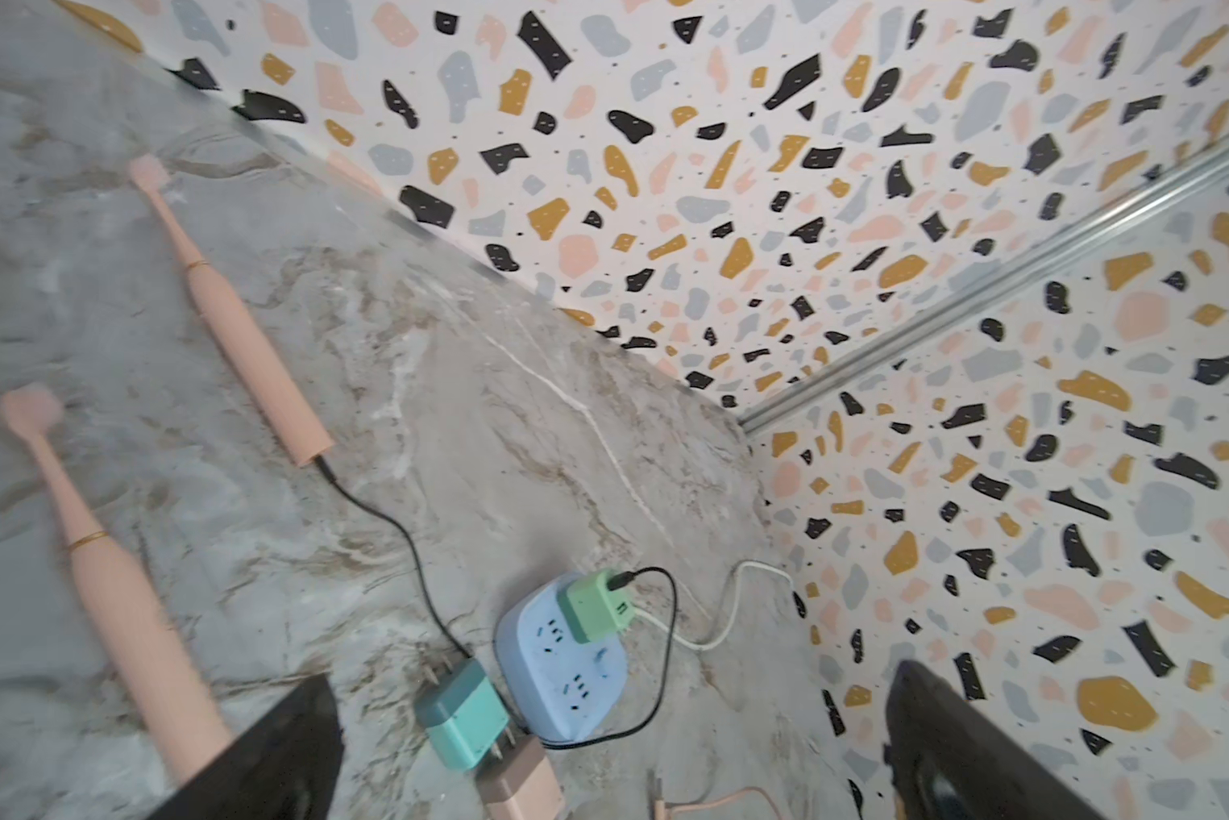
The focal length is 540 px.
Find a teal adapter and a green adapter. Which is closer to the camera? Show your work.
Teal adapter: at (461, 711), depth ≈ 33.0 cm
Green adapter: at (595, 607), depth ≈ 40.0 cm
Comparison: 33.0 < 40.0
Answer: teal adapter
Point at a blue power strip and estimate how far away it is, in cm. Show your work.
Pixel: (562, 675)
Endpoints: (521, 600), (600, 722)
Span in pixels = √((600 - 521)² + (722 - 600)²) = 145 px
Actual span ≈ 10.2 cm
Depth = focal length · actual span / span in pixels = 540 · 10.2 / 145 = 38.0 cm
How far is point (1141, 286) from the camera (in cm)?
70.8
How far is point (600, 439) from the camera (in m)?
0.613
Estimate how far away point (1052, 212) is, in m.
0.720
